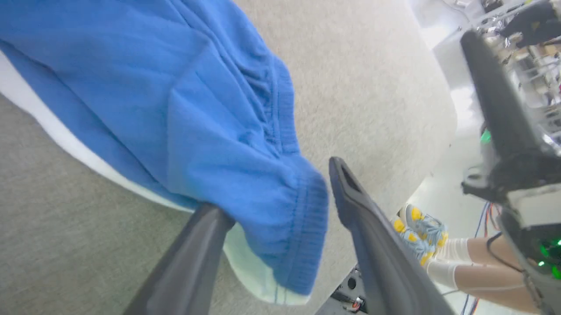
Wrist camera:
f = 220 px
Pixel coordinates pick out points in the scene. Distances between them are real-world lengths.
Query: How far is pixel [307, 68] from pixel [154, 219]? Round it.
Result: roughly 0.18 m
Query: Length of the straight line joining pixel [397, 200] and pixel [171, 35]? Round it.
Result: roughly 0.29 m
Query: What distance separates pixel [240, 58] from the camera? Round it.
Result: roughly 0.16 m
